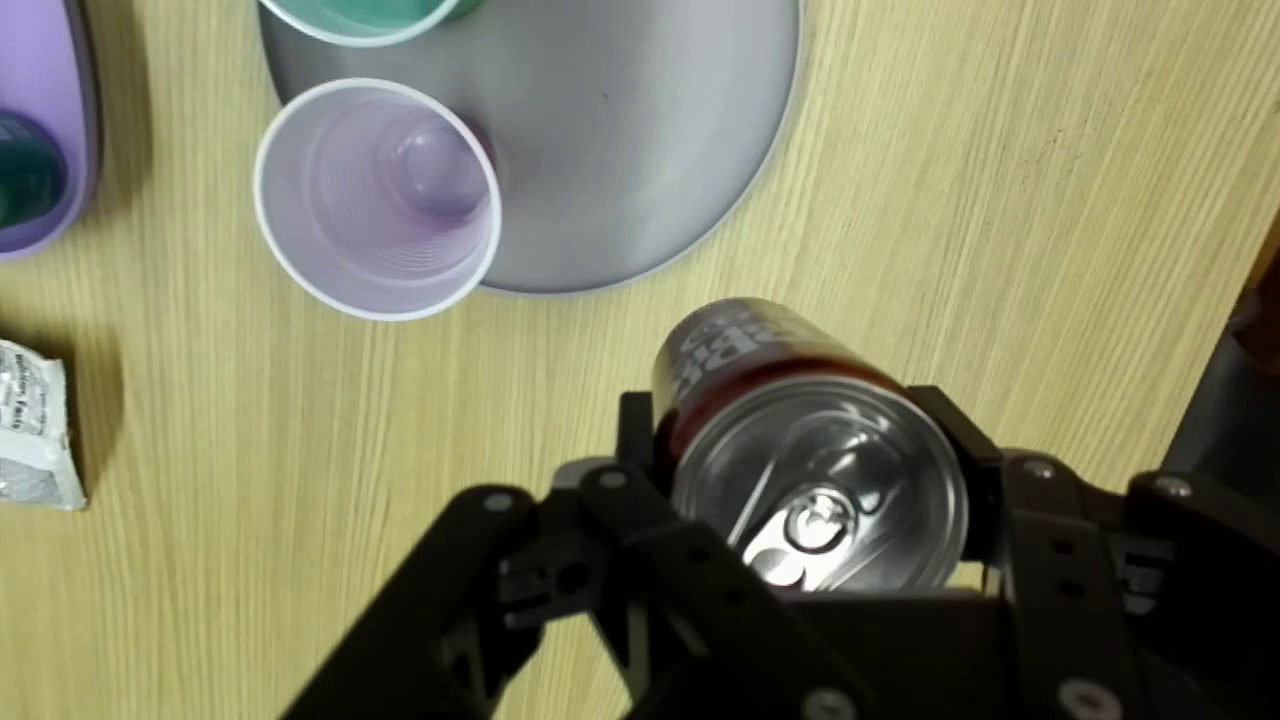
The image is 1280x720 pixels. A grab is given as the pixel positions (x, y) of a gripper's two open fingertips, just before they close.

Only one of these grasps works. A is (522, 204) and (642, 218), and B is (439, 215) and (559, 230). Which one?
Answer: B

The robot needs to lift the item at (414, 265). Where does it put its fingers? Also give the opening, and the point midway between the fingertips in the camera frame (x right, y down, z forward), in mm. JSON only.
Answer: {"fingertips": [[447, 200], [548, 257]], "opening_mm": 48, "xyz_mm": [-63, -52, 313]}

